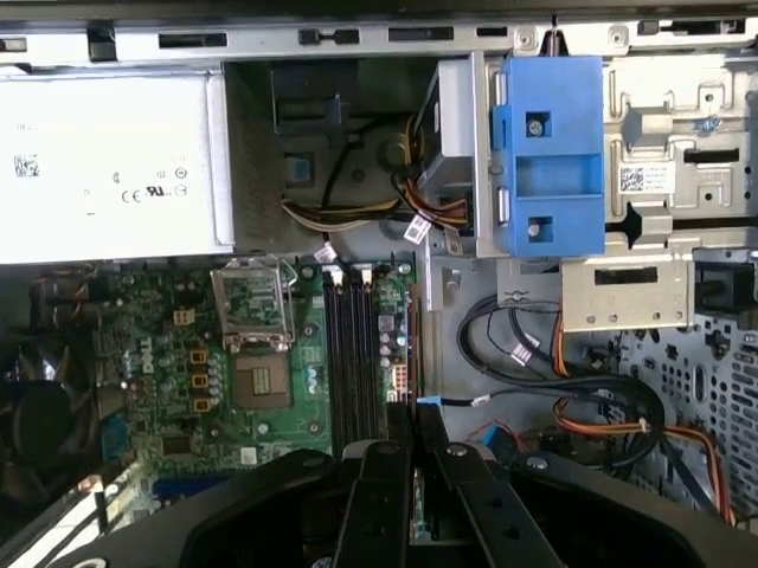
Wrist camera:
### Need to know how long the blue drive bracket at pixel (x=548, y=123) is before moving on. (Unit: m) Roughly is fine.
0.08 m

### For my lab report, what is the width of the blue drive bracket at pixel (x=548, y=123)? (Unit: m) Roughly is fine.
0.04 m

